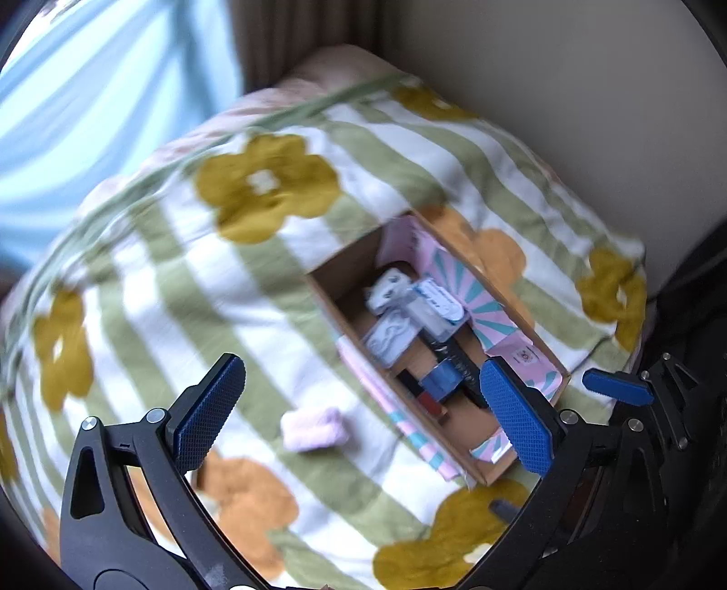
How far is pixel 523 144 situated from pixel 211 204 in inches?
29.16

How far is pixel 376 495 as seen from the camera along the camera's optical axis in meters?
0.294

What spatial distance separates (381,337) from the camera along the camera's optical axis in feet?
1.252

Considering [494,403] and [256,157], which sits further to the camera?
[256,157]

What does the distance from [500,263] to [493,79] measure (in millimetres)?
573

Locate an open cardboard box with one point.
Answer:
[334,297]

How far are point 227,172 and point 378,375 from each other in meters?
0.438

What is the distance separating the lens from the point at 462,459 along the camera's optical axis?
0.225 m

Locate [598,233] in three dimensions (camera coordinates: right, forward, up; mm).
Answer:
(567, 493, 109)

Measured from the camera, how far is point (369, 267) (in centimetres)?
40.4

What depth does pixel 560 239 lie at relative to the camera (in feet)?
1.557

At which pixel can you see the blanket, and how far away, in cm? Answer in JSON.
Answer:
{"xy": [136, 272], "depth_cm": 38.6}

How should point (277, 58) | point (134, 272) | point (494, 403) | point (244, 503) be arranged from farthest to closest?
point (277, 58) > point (134, 272) > point (244, 503) > point (494, 403)

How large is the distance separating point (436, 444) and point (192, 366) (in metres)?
0.345

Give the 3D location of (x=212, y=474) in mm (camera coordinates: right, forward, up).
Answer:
(-217, 286, -284)

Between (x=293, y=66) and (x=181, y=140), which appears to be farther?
(x=293, y=66)

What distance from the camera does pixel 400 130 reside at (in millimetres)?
507

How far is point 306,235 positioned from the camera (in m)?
0.413

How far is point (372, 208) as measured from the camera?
1.443 feet
